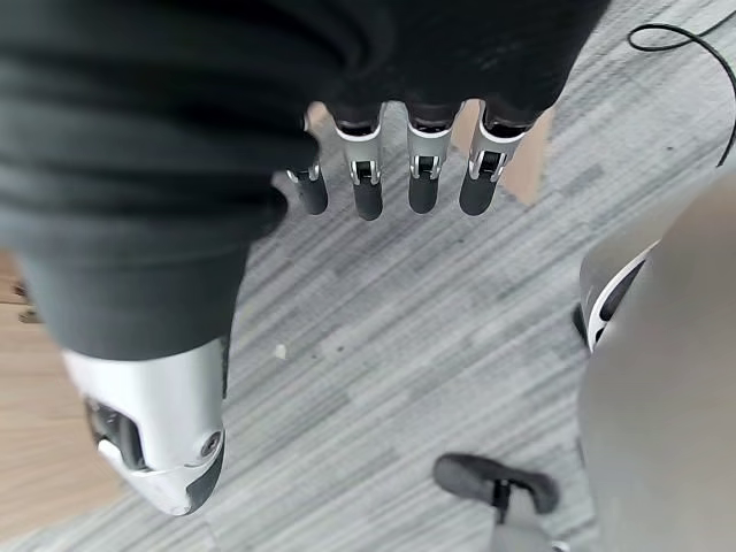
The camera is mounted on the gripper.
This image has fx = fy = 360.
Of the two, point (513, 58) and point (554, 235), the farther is point (554, 235).
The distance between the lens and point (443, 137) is 13.4 cm.
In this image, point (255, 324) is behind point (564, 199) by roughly 16.6 cm.
